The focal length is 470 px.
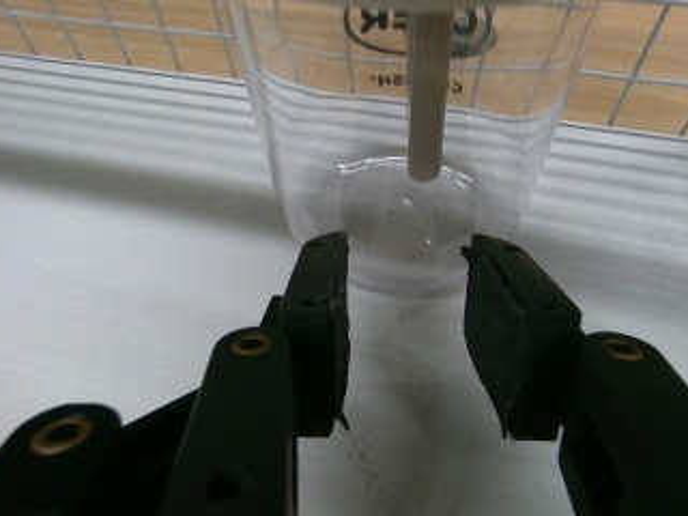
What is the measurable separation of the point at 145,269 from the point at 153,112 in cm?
7.6

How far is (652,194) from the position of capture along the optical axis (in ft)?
0.48

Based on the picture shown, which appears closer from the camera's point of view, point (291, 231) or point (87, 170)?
point (291, 231)

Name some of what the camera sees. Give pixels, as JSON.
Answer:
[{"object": "wooden stick", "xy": [426, 97]}, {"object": "clear plastic cup", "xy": [310, 130]}]

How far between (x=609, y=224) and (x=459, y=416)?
0.08m

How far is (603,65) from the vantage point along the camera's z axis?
0.699 ft

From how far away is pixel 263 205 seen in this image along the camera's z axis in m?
0.15

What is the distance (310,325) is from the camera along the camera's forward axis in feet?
0.24

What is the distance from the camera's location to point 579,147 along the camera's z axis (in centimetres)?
16.1

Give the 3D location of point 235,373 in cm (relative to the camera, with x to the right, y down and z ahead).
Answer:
(-1.4, 1.5, 6.3)

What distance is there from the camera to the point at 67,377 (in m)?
0.13

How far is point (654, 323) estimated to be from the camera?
4.74 inches

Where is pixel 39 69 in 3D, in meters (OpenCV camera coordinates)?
(-0.133, -0.083, 0.211)

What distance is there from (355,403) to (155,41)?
0.22 m

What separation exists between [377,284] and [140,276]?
0.07 m

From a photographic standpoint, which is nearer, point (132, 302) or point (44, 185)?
point (132, 302)

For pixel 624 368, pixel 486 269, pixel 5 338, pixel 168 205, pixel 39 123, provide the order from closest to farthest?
pixel 624 368 → pixel 486 269 → pixel 5 338 → pixel 168 205 → pixel 39 123

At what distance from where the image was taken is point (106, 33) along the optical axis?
0.843ft
